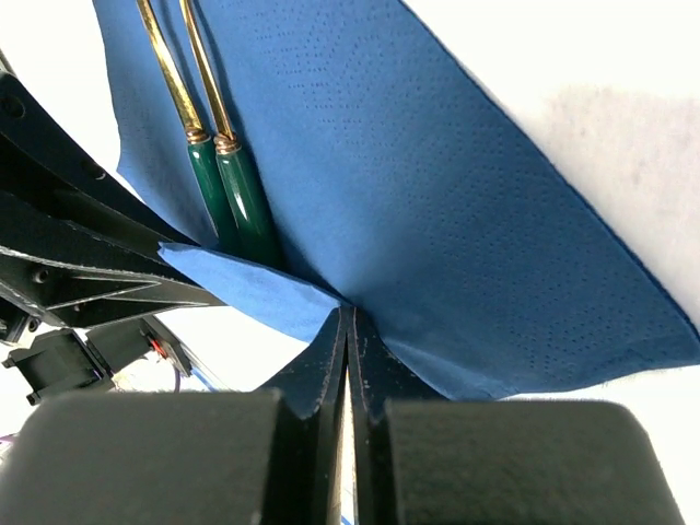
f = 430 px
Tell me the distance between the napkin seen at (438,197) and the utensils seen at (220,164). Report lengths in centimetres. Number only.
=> 8.0
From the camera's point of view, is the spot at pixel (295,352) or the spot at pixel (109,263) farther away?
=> spot at pixel (295,352)
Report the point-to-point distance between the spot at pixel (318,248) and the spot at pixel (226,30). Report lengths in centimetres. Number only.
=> 7.0
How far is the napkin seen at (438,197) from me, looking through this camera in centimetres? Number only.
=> 10.0
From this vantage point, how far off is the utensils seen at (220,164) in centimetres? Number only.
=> 14.4
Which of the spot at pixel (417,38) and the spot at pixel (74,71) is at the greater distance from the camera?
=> spot at pixel (74,71)
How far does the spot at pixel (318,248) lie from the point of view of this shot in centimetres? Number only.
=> 14.6
